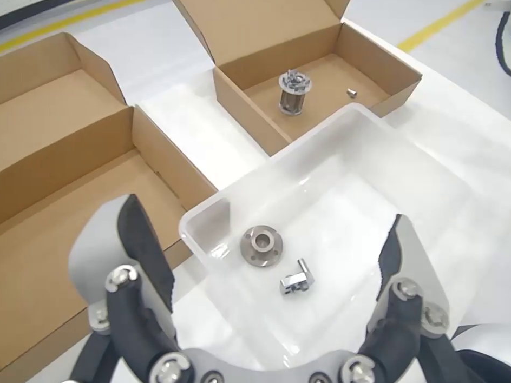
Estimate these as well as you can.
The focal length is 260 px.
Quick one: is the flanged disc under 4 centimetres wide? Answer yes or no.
no

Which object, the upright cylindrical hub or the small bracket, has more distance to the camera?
The upright cylindrical hub is deeper.

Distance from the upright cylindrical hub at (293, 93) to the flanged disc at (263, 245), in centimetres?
The distance is about 25.4 centimetres.

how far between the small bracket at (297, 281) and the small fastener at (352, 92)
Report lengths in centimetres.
approx 39.2 centimetres

